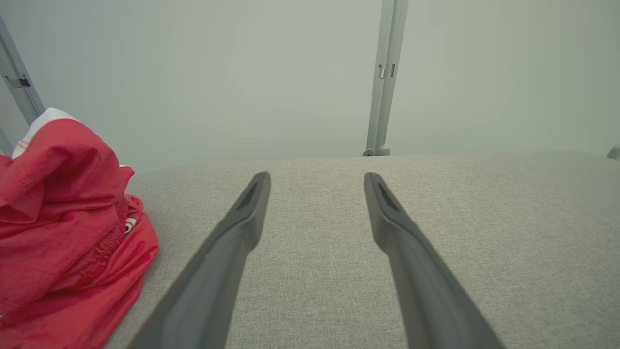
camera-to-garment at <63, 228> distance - 176 mm
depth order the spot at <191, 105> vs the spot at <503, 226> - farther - the spot at <191, 105>
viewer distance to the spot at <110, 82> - 624 mm
